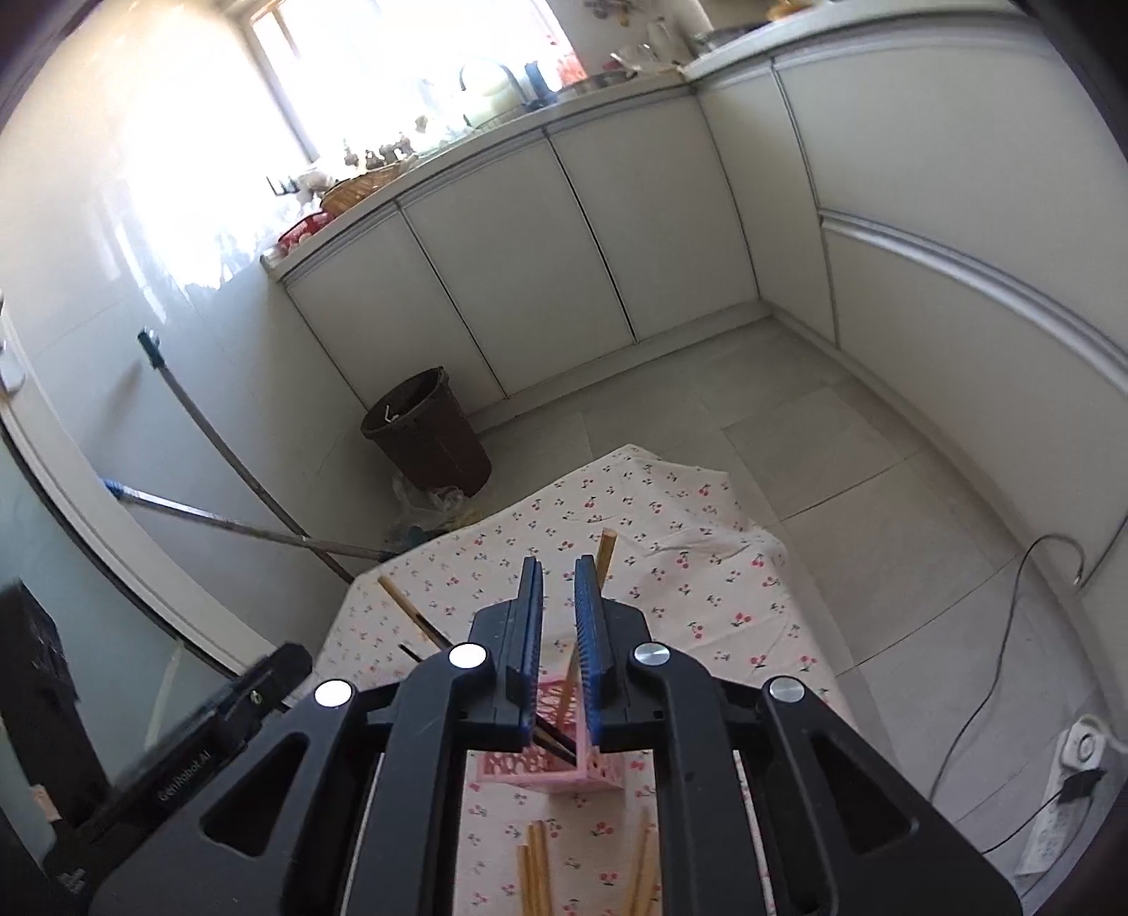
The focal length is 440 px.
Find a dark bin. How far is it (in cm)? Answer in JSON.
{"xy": [421, 428], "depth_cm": 96.3}
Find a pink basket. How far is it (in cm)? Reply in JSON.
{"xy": [546, 777], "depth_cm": 21.5}
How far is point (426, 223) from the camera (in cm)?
92.4
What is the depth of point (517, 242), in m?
0.982
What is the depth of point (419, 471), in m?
1.039
